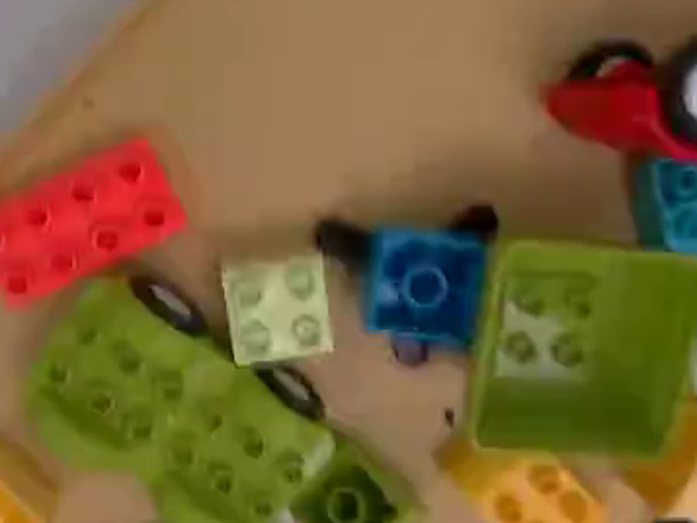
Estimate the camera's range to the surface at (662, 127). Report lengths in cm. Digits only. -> 20.7
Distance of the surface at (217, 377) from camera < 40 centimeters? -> Yep
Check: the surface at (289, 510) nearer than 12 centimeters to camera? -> Nope
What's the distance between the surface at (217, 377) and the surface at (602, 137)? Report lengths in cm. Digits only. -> 13.9
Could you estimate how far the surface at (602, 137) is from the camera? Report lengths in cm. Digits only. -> 23.9
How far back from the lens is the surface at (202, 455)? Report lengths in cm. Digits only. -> 24.4
